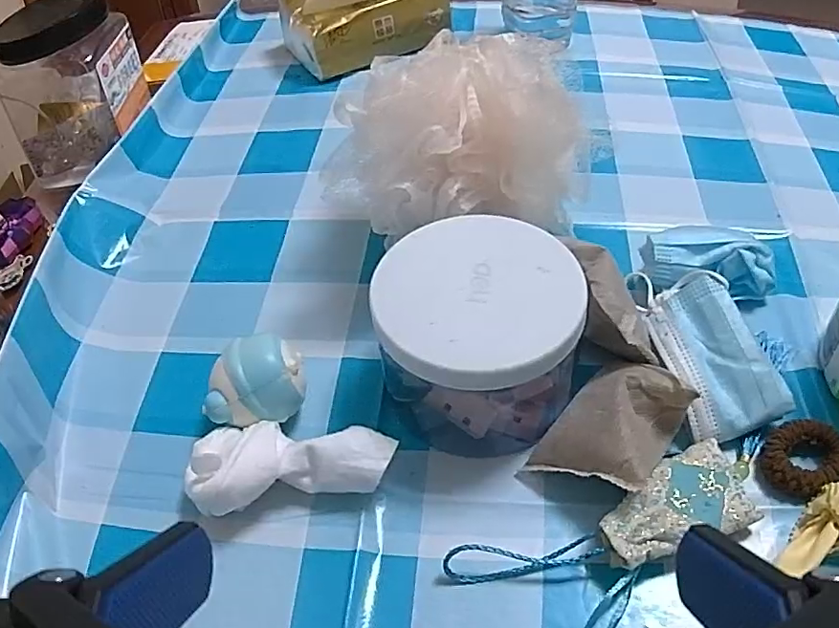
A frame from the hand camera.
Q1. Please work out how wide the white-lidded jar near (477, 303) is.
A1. roughly 8.6cm

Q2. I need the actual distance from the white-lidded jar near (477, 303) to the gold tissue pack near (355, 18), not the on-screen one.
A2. roughly 36.0cm

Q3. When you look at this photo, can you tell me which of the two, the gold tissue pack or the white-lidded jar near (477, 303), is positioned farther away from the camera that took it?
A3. the gold tissue pack

